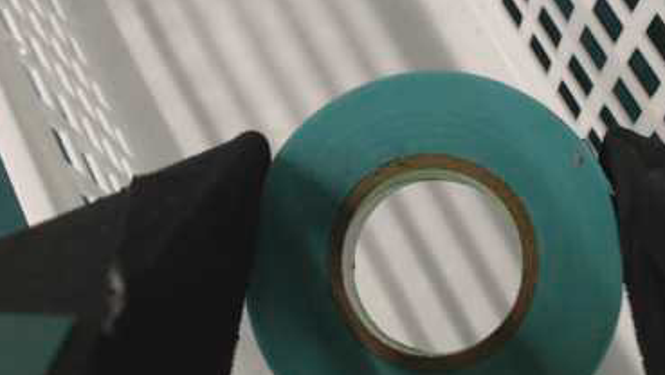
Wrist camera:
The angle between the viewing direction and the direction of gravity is 19°.
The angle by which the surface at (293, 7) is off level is 1°.
